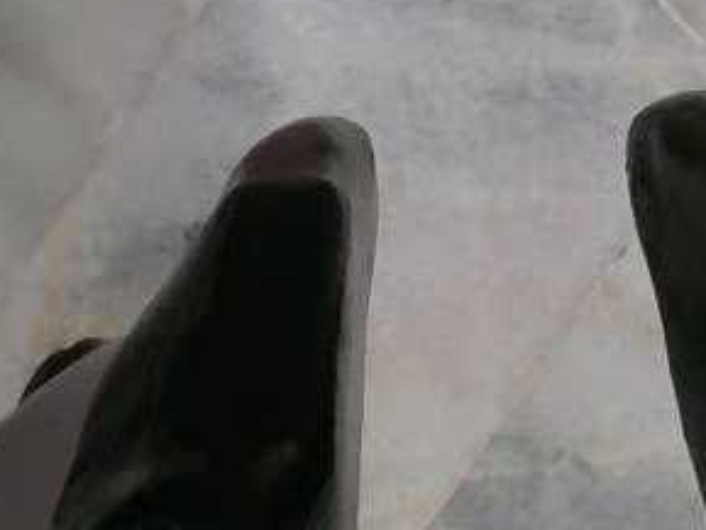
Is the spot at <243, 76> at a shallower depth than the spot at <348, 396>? No.
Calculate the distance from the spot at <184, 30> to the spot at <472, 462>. The 3D distance between the spot at <184, 30> and the spot at <472, 462> comes to 33.4 cm.
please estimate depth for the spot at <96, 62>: The distance from the camera to the spot at <96, 62> comes out to 62.5 cm.
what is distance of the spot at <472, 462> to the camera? The spot at <472, 462> is at a depth of 65.5 cm.
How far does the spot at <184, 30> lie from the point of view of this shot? The image puts the spot at <184, 30> at a depth of 62.1 cm.
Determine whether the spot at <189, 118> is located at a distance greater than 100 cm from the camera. No.
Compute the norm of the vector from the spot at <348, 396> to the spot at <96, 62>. A string stretched from the spot at <348, 396> to the spot at <96, 62> would measure 59.8 cm.
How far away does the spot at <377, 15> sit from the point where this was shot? The estimated depth of the spot at <377, 15> from the camera is 61.8 cm.
